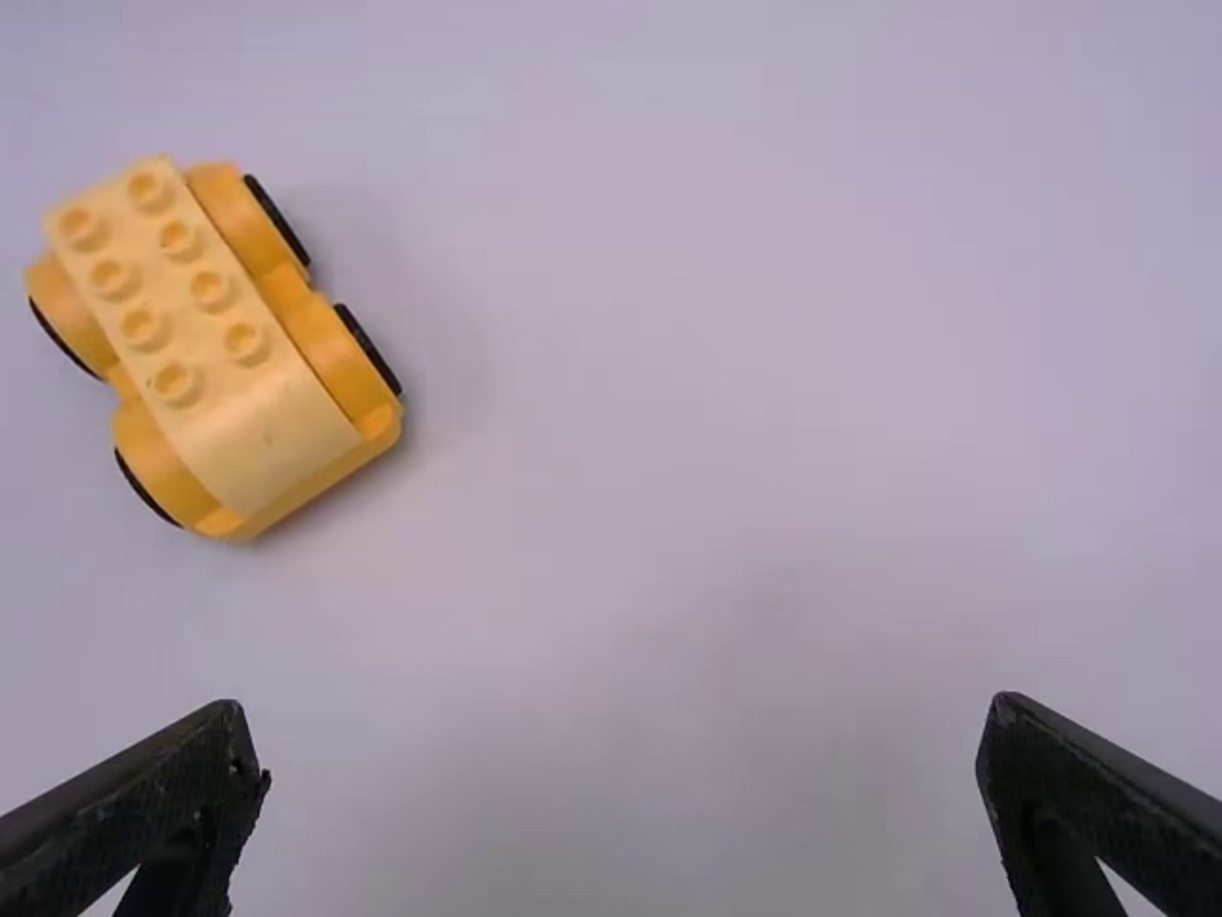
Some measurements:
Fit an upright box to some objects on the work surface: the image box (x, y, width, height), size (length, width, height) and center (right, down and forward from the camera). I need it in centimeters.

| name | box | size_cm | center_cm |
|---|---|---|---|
| yellow toy car | [27, 157, 376, 384] | [8.1, 5.8, 4.5] | [-9.2, -2.5, 17.8] |

